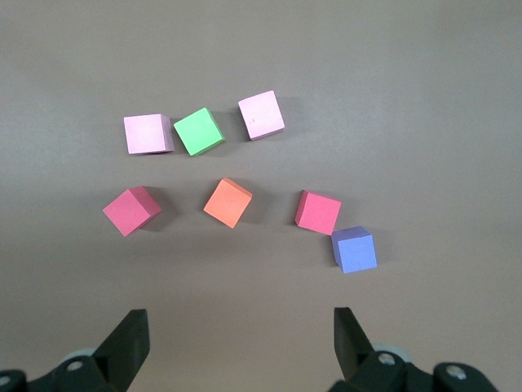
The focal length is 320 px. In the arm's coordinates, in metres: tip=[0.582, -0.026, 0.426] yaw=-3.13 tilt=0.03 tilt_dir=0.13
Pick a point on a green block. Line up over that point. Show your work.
Green block: pixel (198, 131)
Where the gripper would land: (262, 201)
Gap right in the picture ≈ -0.102 m
Gap up in the picture ≈ 0.126 m
Picture right, in the arm's axes = (cos(yaw), sin(yaw)) = (cos(-3.13), sin(-3.13)) = (-1.000, -0.012)
Picture up, in the arm's axes = (-sin(yaw), cos(yaw)) = (0.012, -1.000)
Move = gap right × picture right + gap up × picture up = -0.102 × (-1.000, -0.012) + 0.126 × (0.012, -1.000) = (0.104, -0.125) m
New position = tip + move = (0.582, -0.026) + (0.104, -0.125) = (0.686, -0.151) m
Length of the move = √(0.104² + (-0.125)²) = 0.163 m
Lined up already (within 0.02 m)? 0.163 ≥ 0.02, so no
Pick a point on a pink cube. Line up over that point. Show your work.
Pink cube: pixel (318, 210)
Where the gripper would land: (262, 201)
Gap right in the picture ≈ 0.096 m
Gap up in the picture ≈ -0.008 m
Picture right, in the arm's axes = (cos(yaw), sin(yaw)) = (cos(-3.13), sin(-3.13)) = (-1.000, -0.012)
Picture up, in the arm's axes = (-sin(yaw), cos(yaw)) = (0.012, -1.000)
Move = gap right × picture right + gap up × picture up = 0.096 × (-1.000, -0.012) + (-0.008) × (0.012, -1.000) = (-0.096, 0.007) m
New position = tip + move = (0.582, -0.026) + (-0.096, 0.007) = (0.486, -0.019) m
Length of the move = √((-0.096)² + 0.007²) = 0.096 m
Lined up already (within 0.02 m)? 0.096 ≥ 0.02, so no
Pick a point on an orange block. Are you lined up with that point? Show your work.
Orange block: pixel (229, 200)
Where the gripper would land: (262, 201)
Gap right in the picture ≈ -0.054 m
Gap up in the picture ≈ 0.011 m
Picture right, in the arm's axes = (cos(yaw), sin(yaw)) = (cos(-3.13), sin(-3.13)) = (-1.000, -0.012)
Picture up, in the arm's axes = (-sin(yaw), cos(yaw)) = (0.012, -1.000)
Move = gap right × picture right + gap up × picture up = -0.054 × (-1.000, -0.012) + 0.011 × (0.012, -1.000) = (0.054, -0.010) m
New position = tip + move = (0.582, -0.026) + (0.054, -0.010) = (0.636, -0.036) m
Length of the move = √(0.054² + (-0.010)²) = 0.055 m
Lined up (within 0.02 m)? 0.055 ≥ 0.02, so no
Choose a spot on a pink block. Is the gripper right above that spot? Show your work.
Pink block: pixel (134, 207)
Where the gripper would land: (262, 201)
Gap right in the picture ≈ -0.216 m
Gap up in the picture ≈ 0.001 m
Picture right, in the arm's axes = (cos(yaw), sin(yaw)) = (cos(-3.13), sin(-3.13)) = (-1.000, -0.012)
Picture up, in the arm's axes = (-sin(yaw), cos(yaw)) = (0.012, -1.000)
Move = gap right × picture right + gap up × picture up = -0.216 × (-1.000, -0.012) + 0.001 × (0.012, -1.000) = (0.216, 0.002) m
New position = tip + move = (0.582, -0.026) + (0.216, 0.002) = (0.798, -0.024) m
Length of the move = √(0.216² + 0.002²) = 0.216 m
Lined up (within 0.02 m)? 0.216 ≥ 0.02, so no
